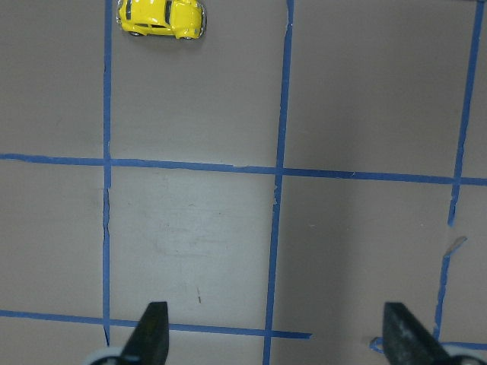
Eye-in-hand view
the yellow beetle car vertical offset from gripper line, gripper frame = 0.229 meters up.
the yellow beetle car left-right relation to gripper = Left.
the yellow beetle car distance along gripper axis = 0.303 meters.
